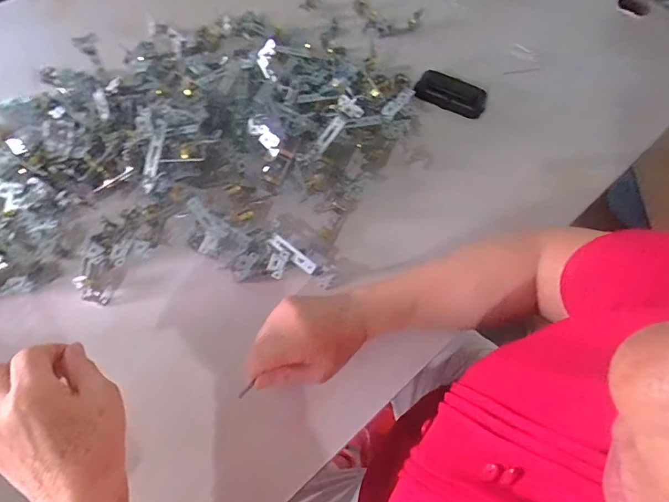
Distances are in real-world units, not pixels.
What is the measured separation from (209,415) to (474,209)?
0.418 meters

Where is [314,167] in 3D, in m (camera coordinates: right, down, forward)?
(-0.025, -0.107, 0.516)

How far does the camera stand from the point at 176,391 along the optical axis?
0.432m

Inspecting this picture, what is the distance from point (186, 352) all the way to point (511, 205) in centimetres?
45.7

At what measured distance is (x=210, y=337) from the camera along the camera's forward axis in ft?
1.485

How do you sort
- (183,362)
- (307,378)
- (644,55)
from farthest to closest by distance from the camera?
(644,55), (183,362), (307,378)

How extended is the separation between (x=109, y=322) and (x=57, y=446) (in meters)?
0.196

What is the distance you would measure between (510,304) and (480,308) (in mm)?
32

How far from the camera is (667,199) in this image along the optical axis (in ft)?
4.023

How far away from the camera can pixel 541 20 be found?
0.931 meters

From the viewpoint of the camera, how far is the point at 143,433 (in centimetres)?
40.7

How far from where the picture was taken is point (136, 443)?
40.1cm

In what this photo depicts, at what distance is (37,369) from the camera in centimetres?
28.7

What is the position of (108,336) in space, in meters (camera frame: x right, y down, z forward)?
(-0.251, 0.095, 0.442)

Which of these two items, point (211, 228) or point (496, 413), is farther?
point (211, 228)

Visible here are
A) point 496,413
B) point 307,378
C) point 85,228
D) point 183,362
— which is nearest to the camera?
point 496,413

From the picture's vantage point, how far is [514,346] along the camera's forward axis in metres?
0.310

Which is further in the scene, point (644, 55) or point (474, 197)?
point (644, 55)

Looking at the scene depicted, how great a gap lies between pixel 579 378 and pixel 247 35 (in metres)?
0.677

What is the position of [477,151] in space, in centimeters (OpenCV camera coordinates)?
(21.6, -15.0, 60.1)

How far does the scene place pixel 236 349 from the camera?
1.496 feet

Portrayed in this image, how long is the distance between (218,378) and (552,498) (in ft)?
1.099

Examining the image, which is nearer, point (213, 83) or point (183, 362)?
point (183, 362)
